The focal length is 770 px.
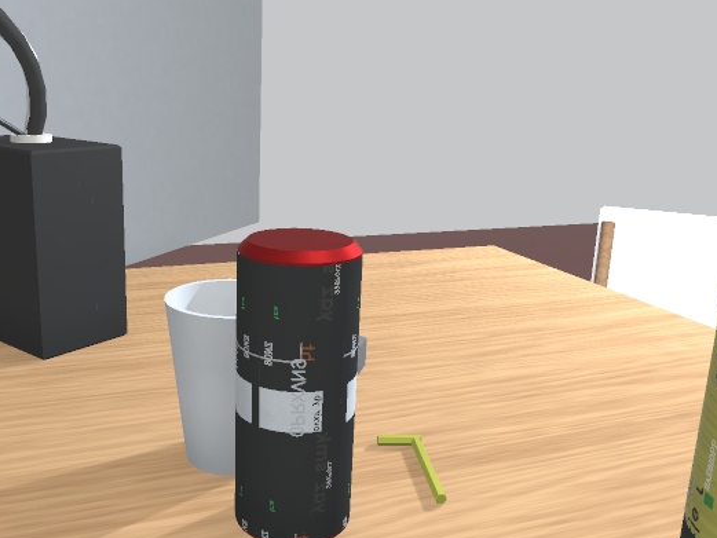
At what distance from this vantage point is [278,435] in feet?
1.038

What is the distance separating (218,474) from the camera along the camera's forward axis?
390 millimetres

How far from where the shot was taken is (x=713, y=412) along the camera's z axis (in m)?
0.285

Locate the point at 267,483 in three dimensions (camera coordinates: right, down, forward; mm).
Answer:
(-39, 91, 323)

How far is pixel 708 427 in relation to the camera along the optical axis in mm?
289

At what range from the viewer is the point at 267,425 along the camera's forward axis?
31.7 centimetres

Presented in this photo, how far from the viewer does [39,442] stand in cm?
41.0

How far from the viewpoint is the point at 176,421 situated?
0.445 metres

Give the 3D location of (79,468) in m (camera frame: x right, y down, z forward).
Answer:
(-0.145, 0.103, 0.386)

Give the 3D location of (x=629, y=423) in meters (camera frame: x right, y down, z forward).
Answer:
(0.164, 0.094, 0.482)

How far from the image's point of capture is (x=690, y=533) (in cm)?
29.9

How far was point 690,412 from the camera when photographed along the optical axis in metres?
0.504
